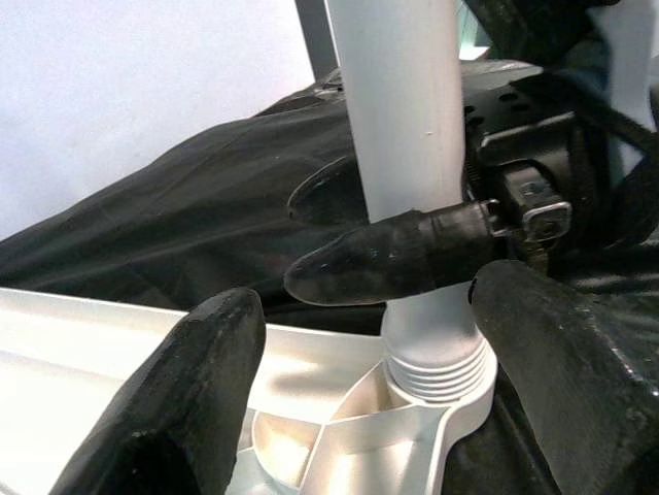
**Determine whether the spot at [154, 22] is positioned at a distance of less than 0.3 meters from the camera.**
No.

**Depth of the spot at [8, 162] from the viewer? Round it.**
Approximately 0.45 meters.

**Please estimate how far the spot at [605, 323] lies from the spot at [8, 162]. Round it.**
approx 0.56 meters

